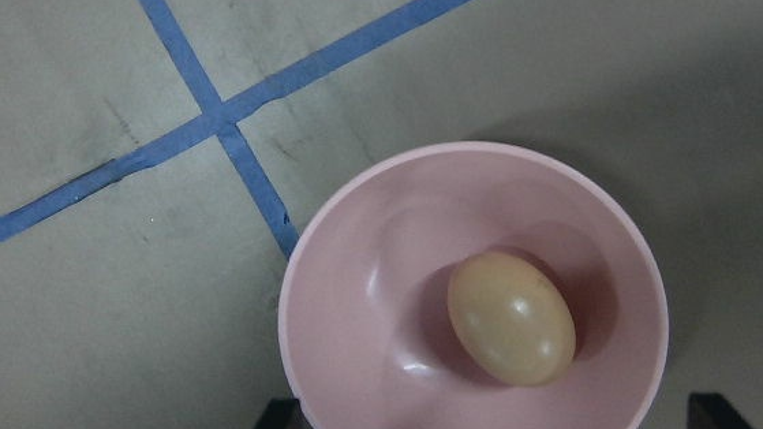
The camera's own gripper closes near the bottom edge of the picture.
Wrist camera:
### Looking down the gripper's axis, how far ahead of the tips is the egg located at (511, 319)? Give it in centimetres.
7.9 centimetres

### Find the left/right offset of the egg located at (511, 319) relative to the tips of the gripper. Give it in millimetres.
14 millimetres right

